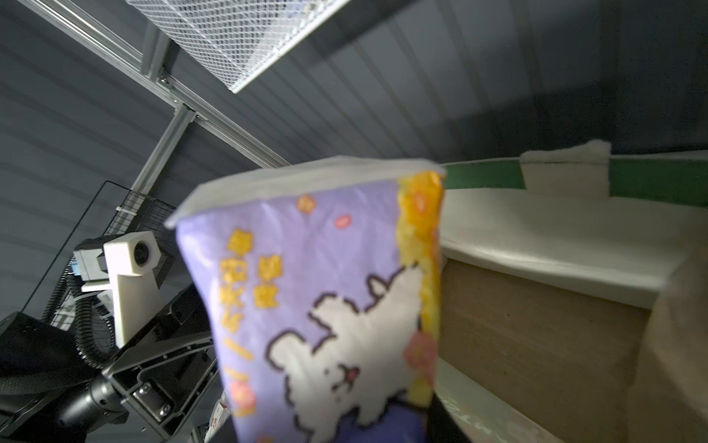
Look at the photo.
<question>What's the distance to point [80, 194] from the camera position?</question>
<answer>49.8 cm.</answer>
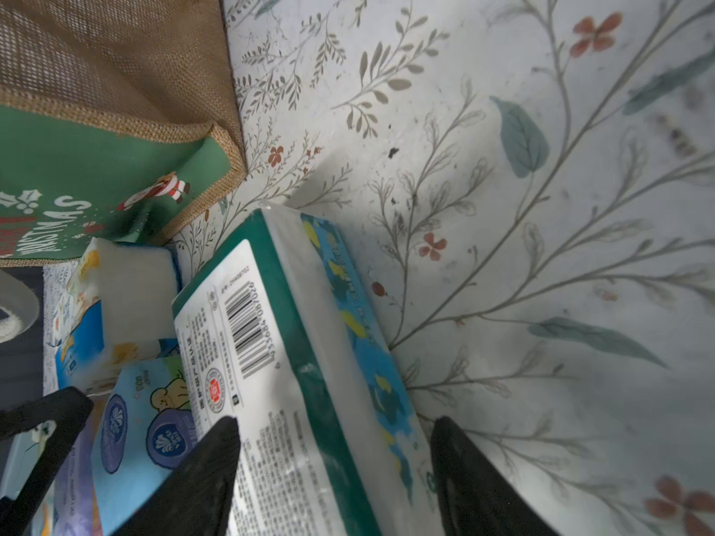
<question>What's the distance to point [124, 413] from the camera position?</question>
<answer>19.0 cm.</answer>
